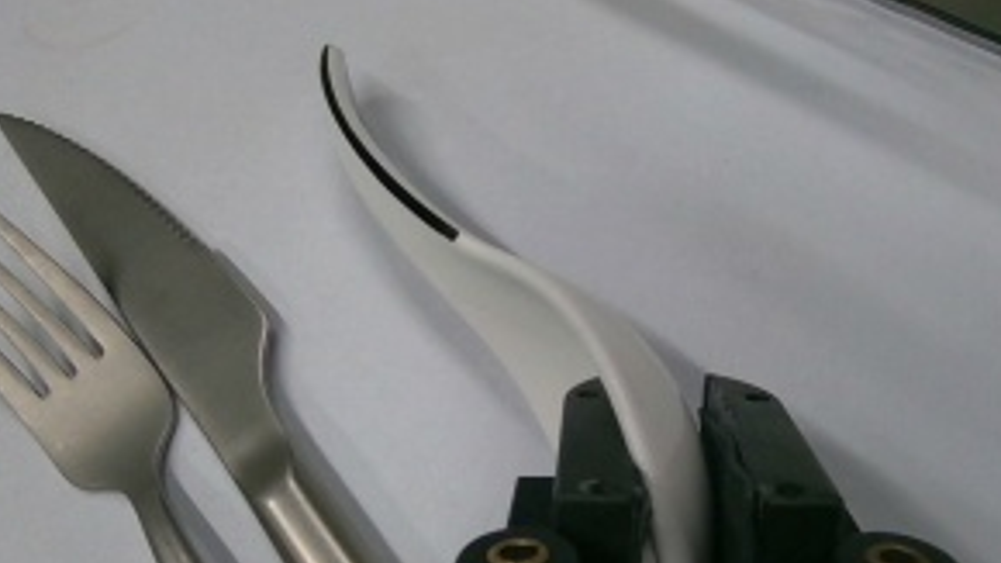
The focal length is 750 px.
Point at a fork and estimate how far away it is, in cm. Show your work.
Location: (88, 398)
Edge pixels: (43, 447), (148, 362)
Span in pixels = √((148 - 43)² + (447 - 362)²) = 135 px
True span ≈ 2.3 cm
Depth = focal length · true span / span in pixels = 750 · 2.3 / 135 = 12.8 cm
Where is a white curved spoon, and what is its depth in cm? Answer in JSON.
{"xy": [560, 340], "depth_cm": 10.6}
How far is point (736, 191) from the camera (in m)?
0.137
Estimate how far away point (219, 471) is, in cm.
12.7
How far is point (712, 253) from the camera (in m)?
0.132
